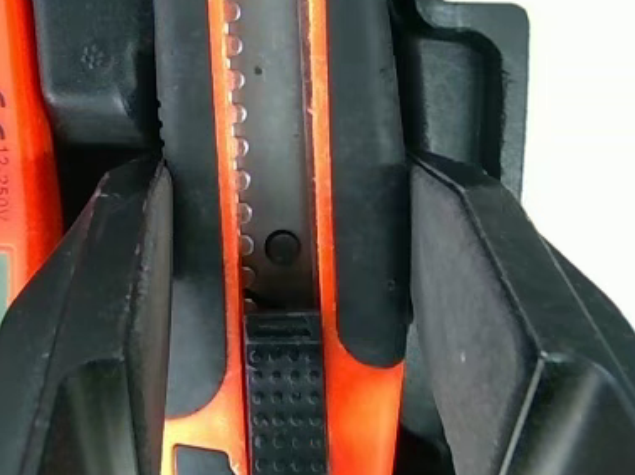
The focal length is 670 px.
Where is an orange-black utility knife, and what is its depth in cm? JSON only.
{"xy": [283, 135], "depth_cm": 10.2}
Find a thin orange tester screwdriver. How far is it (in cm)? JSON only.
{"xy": [2, 220], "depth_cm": 9.3}
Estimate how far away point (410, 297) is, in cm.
10.2
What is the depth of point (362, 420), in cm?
10.1
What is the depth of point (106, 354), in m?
0.062
